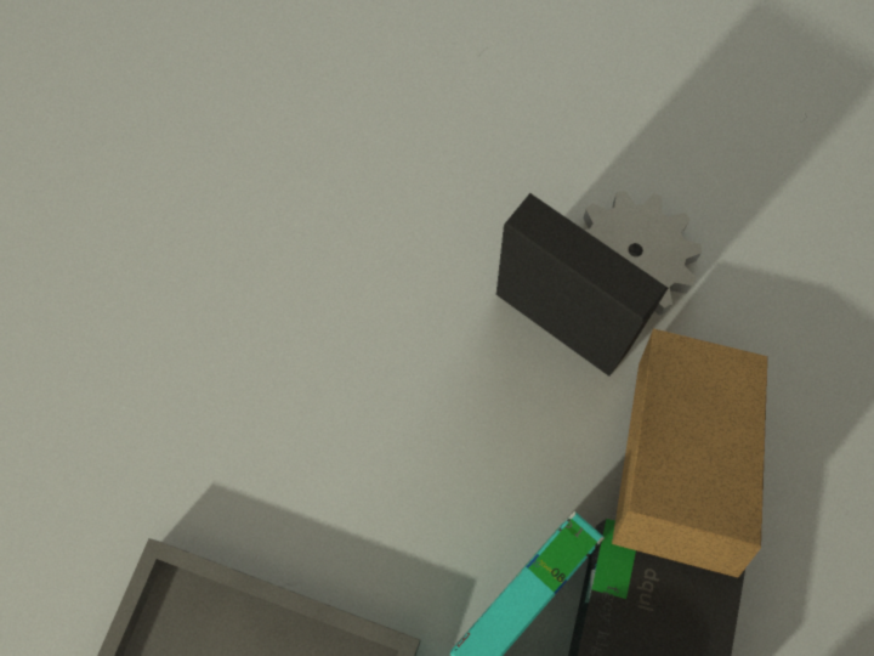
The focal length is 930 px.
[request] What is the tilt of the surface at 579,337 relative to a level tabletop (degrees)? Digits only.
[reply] 90
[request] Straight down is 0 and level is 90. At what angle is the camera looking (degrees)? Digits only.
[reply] 18
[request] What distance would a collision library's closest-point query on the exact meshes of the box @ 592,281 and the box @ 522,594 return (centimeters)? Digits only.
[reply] 6
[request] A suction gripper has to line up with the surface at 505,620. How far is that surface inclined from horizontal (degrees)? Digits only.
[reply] 0
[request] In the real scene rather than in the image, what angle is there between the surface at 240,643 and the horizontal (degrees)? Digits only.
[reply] 0
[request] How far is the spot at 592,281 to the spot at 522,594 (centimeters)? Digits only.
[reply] 10
